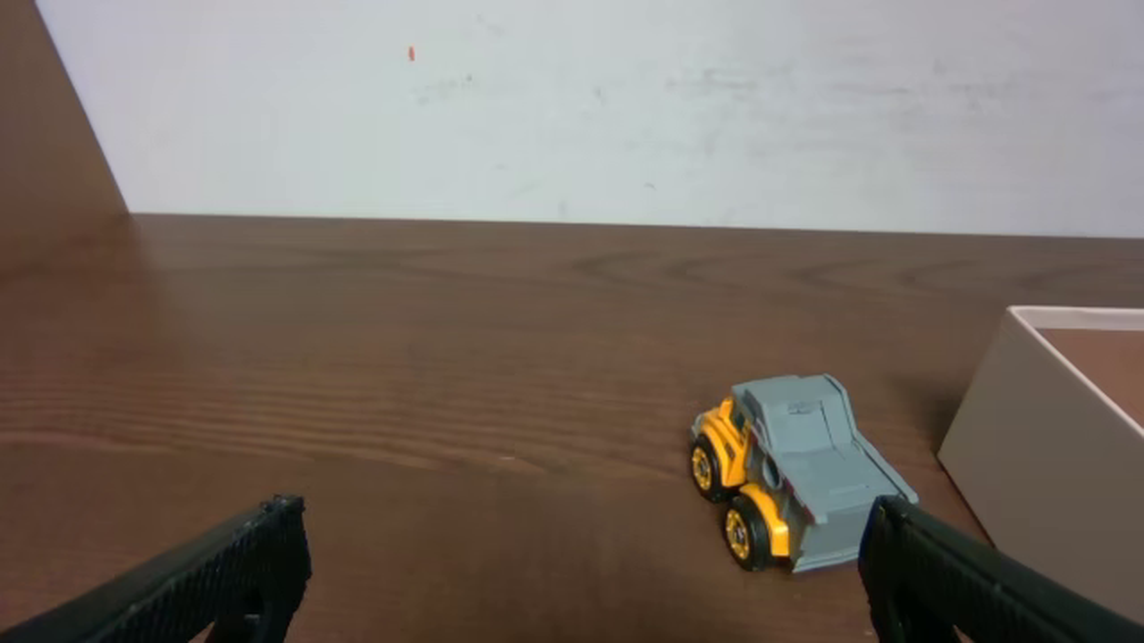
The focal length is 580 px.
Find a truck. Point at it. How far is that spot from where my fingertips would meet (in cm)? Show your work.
Where the fingertips would meet: at (570, 527), depth: about 9.5 cm
Truck: at (783, 458), depth: about 25.0 cm
Forward = object depth - fingertip depth = 25.0 - 9.5 = 15.5 cm
Right of the fingertips: about 9.0 cm
Down from the fingertips: about 2.5 cm
Distance = sqrt(forward^2 + right^2 + down^2) = sqrt(15.5^2 + 9.0^2 + 2.5^2) = 18.1 cm
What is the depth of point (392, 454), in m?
0.341
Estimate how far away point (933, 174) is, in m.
0.556
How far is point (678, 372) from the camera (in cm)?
40.2
